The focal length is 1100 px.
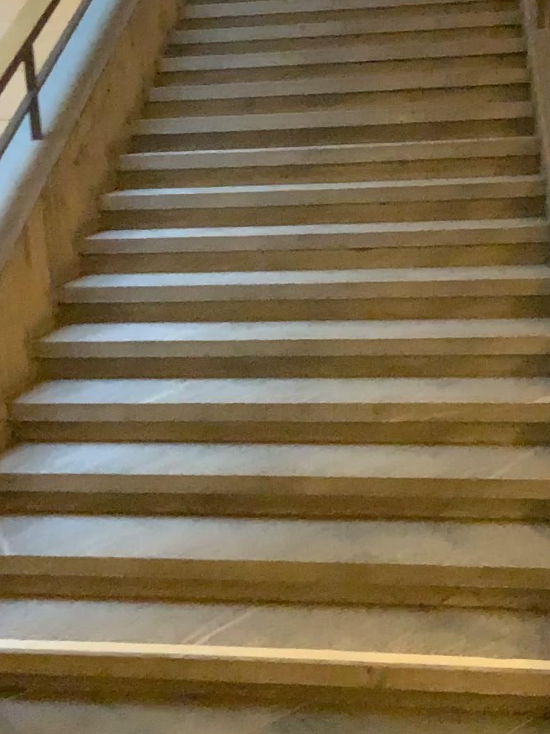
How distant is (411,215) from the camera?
15.0ft

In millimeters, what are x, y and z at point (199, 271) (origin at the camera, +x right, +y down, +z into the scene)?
(-304, -381, 4458)

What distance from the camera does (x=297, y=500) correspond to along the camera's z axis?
3471 millimetres

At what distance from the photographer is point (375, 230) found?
4.53 m

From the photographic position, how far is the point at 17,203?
13.7ft

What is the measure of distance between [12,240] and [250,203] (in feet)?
3.73

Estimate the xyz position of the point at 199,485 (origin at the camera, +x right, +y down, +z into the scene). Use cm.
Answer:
(-24, 38, 355)

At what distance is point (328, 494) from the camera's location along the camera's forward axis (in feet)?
11.4

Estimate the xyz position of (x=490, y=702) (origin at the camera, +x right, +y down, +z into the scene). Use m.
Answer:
(0.56, 0.87, 2.85)

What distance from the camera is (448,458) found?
3538 millimetres

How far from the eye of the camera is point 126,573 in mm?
3258

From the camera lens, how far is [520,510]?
339 cm

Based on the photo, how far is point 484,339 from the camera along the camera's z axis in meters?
3.98
